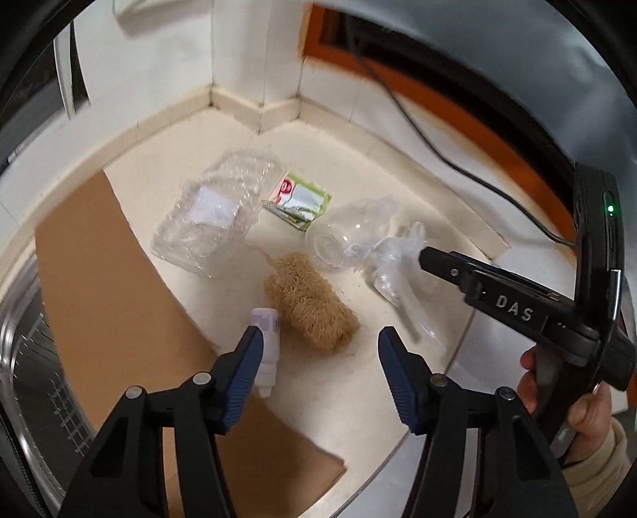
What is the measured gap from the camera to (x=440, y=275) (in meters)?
0.162

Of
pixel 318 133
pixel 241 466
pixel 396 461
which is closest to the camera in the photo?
pixel 241 466

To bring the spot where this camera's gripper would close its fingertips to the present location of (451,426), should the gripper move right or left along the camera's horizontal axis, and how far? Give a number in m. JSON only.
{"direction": "right", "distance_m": 0.038}

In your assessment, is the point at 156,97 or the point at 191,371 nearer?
the point at 191,371

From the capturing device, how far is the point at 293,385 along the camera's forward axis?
0.188 meters

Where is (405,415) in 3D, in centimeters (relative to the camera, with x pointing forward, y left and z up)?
(7.1, -3.1, -5.1)

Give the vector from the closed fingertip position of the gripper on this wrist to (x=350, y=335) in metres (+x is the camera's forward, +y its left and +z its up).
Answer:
(0.053, -0.026, -0.016)

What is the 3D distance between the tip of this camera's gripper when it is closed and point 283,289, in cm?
6.0

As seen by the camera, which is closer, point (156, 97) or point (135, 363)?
point (135, 363)

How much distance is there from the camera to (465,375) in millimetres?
217

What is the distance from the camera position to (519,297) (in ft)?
0.276

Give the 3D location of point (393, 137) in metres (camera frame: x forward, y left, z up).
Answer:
(0.287, -0.104, 0.181)

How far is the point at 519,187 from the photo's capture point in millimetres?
201

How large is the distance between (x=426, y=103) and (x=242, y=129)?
0.899ft

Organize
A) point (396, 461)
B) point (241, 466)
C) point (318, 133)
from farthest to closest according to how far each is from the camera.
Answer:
point (318, 133) > point (396, 461) > point (241, 466)

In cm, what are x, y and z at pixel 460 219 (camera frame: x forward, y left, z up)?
(29.6, -20.0, 7.0)

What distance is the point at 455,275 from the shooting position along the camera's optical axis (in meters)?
0.148

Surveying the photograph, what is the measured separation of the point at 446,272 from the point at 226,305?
18.3 centimetres

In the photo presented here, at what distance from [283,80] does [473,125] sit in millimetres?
275

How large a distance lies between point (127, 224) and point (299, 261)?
0.219 meters

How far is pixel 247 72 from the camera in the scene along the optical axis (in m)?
0.271

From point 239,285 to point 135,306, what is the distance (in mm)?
109

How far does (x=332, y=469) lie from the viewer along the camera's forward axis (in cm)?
15.3

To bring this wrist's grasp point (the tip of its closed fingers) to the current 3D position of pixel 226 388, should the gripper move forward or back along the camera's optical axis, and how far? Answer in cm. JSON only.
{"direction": "back", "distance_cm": 5.8}

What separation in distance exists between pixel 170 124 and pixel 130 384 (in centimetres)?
40.7

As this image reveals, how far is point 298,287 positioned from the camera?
0.584 feet

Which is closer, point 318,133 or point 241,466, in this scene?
point 241,466
